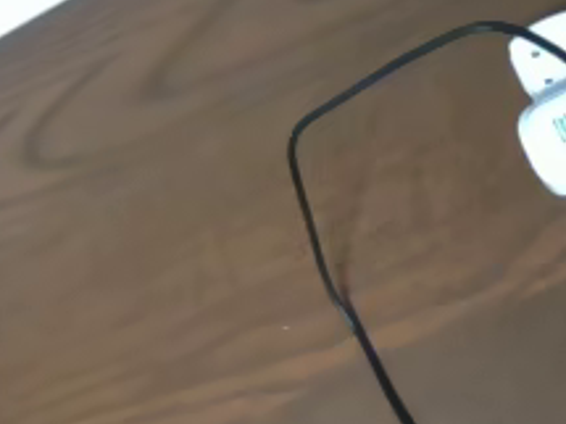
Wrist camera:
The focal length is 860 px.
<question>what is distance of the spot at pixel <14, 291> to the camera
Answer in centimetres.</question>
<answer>65.5</answer>
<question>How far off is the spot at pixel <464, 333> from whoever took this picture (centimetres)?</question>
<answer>49.9</answer>
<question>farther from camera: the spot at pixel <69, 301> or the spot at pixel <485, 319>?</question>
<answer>spot at pixel <69, 301></answer>
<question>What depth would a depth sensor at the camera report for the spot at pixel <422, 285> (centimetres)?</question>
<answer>51.7</answer>
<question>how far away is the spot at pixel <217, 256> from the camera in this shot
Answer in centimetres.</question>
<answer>58.8</answer>
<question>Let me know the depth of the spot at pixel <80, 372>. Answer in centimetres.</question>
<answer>61.3</answer>
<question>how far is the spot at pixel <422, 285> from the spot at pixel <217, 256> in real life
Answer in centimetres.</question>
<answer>14.6</answer>
